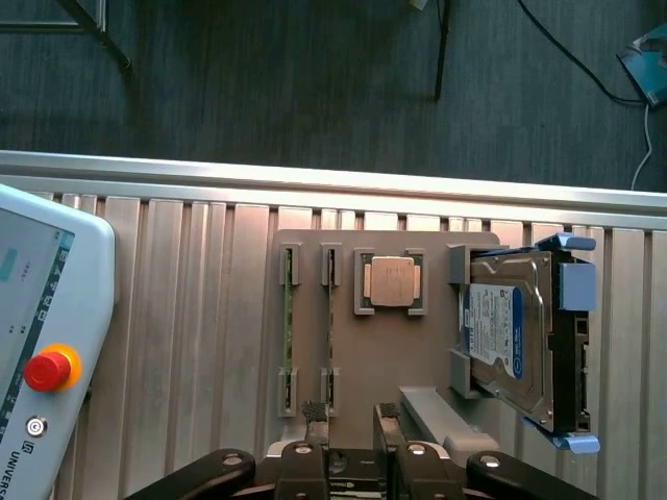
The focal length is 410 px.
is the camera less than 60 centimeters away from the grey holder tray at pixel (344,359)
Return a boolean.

true

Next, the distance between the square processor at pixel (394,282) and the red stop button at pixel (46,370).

approx. 28.3 centimeters

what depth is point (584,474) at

approx. 37.9 centimeters

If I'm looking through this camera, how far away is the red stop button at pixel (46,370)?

approx. 30.8 centimeters

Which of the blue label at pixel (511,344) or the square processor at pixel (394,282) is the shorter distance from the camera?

the blue label

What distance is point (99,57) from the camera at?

approx. 122.8 centimeters

